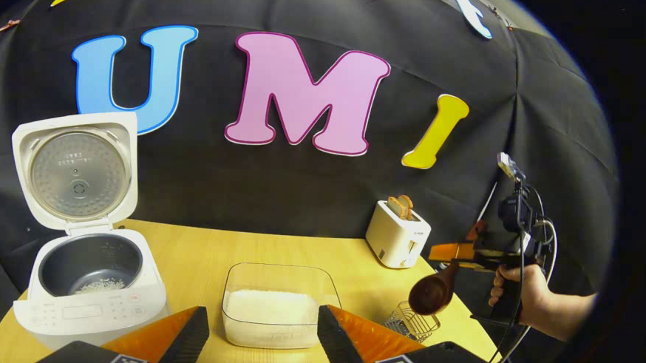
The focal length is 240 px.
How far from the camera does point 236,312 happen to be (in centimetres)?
36.1

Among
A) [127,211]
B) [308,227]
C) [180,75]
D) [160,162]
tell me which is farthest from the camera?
[308,227]

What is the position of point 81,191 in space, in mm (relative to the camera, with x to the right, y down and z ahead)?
(-412, 5, 253)

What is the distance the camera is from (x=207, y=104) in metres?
0.45

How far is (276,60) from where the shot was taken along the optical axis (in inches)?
17.45

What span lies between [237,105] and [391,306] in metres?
0.65

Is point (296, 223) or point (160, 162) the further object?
point (296, 223)

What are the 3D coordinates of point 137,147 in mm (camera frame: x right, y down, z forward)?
(-432, -109, 438)

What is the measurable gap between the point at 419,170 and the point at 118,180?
75.7 centimetres

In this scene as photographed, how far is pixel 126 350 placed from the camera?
50mm

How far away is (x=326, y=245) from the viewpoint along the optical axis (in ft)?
2.39

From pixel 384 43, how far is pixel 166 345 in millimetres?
666

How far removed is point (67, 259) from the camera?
0.693 ft

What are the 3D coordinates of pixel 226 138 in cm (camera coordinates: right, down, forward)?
(-21.5, -11.6, 50.3)

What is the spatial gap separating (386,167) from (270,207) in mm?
351

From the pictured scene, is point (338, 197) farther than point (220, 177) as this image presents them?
Yes

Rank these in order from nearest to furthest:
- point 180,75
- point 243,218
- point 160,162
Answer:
point 180,75, point 160,162, point 243,218

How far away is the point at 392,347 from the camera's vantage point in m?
0.08

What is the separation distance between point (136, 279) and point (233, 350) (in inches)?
8.79

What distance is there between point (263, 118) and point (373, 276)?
1.813ft

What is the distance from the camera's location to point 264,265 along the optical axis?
428 mm

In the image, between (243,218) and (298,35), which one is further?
(243,218)

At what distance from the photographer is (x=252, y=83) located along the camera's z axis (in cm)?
45.4
